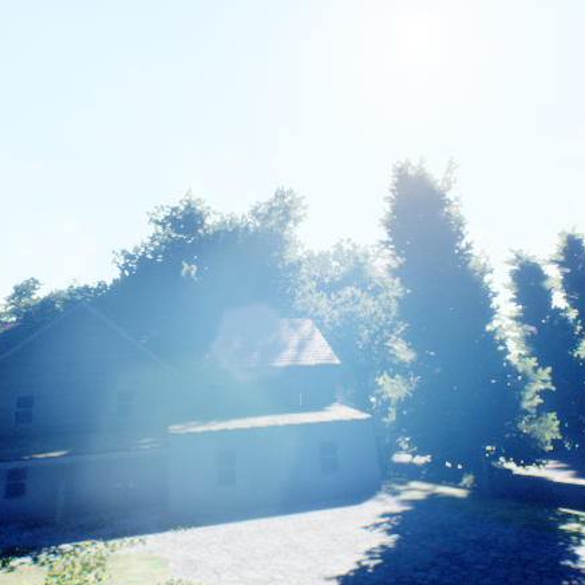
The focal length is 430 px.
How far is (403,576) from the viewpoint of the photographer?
32.4 ft

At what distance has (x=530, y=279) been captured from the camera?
3550 cm

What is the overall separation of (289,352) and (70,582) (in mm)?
18608

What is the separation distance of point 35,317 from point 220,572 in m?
64.6

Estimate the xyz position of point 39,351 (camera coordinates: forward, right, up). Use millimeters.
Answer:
(23978, -14164, -3309)

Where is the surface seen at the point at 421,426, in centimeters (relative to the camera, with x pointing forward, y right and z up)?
(1864, 549, -574)

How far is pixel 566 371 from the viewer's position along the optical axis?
106ft

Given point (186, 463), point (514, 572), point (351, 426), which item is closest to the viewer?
point (514, 572)

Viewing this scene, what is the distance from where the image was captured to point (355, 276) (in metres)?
64.0

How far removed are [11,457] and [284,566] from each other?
13541mm

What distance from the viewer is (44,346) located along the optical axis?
24.1m

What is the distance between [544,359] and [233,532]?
27.9m

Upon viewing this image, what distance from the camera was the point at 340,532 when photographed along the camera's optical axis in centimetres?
1417

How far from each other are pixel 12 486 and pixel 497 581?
22.9 meters

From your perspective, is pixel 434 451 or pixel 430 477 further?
pixel 430 477

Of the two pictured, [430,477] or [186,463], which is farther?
[430,477]

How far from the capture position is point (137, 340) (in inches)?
986

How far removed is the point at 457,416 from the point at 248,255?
29.0 meters

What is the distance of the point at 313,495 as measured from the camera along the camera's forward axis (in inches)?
817

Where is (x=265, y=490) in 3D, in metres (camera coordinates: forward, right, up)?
(20.25, -1.26, -9.21)

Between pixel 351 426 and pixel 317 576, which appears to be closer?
pixel 317 576

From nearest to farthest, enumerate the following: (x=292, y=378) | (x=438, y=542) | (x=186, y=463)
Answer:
1. (x=438, y=542)
2. (x=186, y=463)
3. (x=292, y=378)

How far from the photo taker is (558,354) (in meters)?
33.8
